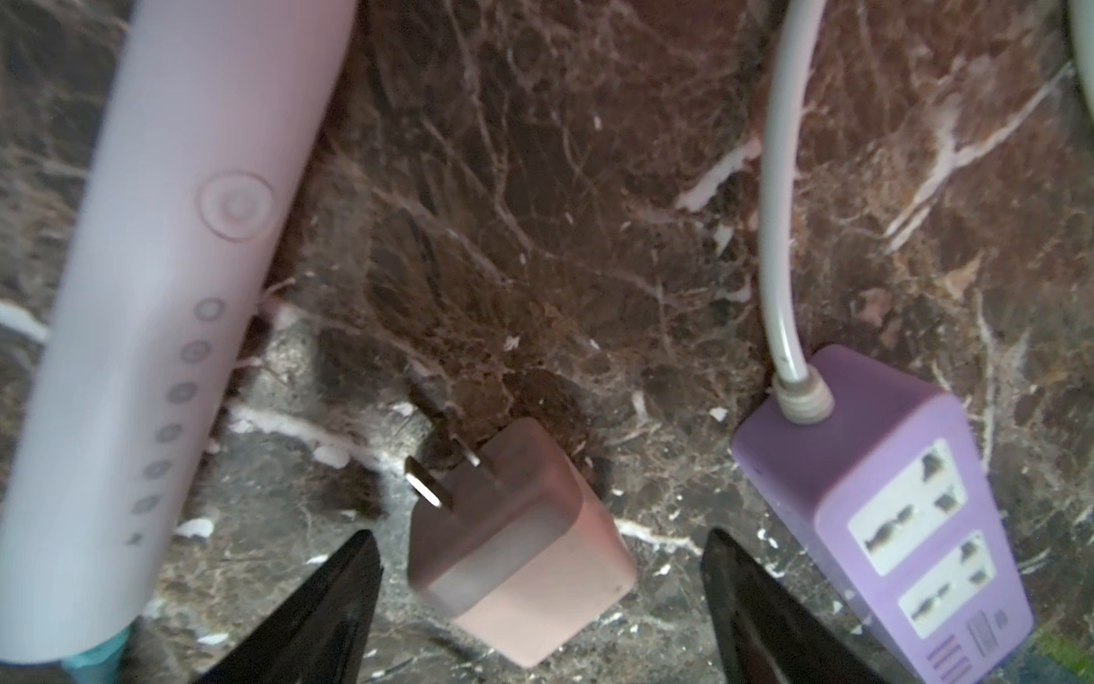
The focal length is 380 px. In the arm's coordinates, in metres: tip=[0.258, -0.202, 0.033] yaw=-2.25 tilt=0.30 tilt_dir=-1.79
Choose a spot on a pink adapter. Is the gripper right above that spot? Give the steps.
Pink adapter: pixel (520, 545)
Going straight down, the gripper lands at: (537, 548)
Offset right in the picture ~ -0.006 m
Offset up in the picture ~ 0.011 m
Picture right, in the arm's axes = (cos(yaw), sin(yaw)) = (cos(-2.25), sin(-2.25)) = (-0.628, -0.778)
Picture up, in the arm's axes = (-sin(yaw), cos(yaw)) = (0.778, -0.628)
Move = offset right * picture right + offset up * picture up = -0.006 * (-0.628, -0.778) + 0.011 * (0.778, -0.628) = (0.012, -0.002) m
New position = tip + move = (0.258, -0.202) + (0.012, -0.002) = (0.270, -0.204) m
Distance to move = sqrt(0.012**2 + (-0.002)**2) = 0.012 m
Lined up (within 0.02 m)? 0.012 < 0.02, so yes
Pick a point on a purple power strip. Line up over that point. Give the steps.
Purple power strip: pixel (888, 503)
Going straight down, the gripper lands at: (537, 548)
Offset right in the picture ~ 0.096 m
Offset up in the picture ~ 0.003 m
Picture right, in the arm's axes = (cos(yaw), sin(yaw)) = (cos(-2.25), sin(-2.25)) = (-0.628, -0.778)
Picture up, in the arm's axes = (-sin(yaw), cos(yaw)) = (0.778, -0.628)
Move = offset right * picture right + offset up * picture up = 0.096 * (-0.628, -0.778) + 0.003 * (0.778, -0.628) = (-0.058, -0.077) m
New position = tip + move = (0.258, -0.202) + (-0.058, -0.077) = (0.200, -0.279) m
Distance to move = sqrt((-0.058)**2 + (-0.077)**2) = 0.096 m
Lined up before moving (within 0.02 m)? 0.096 >= 0.02, so no
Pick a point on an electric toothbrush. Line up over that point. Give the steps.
Electric toothbrush: pixel (149, 297)
Going straight down, the gripper lands at: (537, 548)
Offset right in the picture ~ -0.062 m
Offset up in the picture ~ 0.064 m
Picture right, in the arm's axes = (cos(yaw), sin(yaw)) = (cos(-2.25), sin(-2.25)) = (-0.628, -0.778)
Picture up, in the arm's axes = (-sin(yaw), cos(yaw)) = (0.778, -0.628)
Move = offset right * picture right + offset up * picture up = -0.062 * (-0.628, -0.778) + 0.064 * (0.778, -0.628) = (0.089, 0.008) m
New position = tip + move = (0.258, -0.202) + (0.089, 0.008) = (0.347, -0.194) m
Distance to move = sqrt(0.089**2 + 0.008**2) = 0.089 m
Lined up before moving (within 0.02 m)? 0.089 >= 0.02, so no
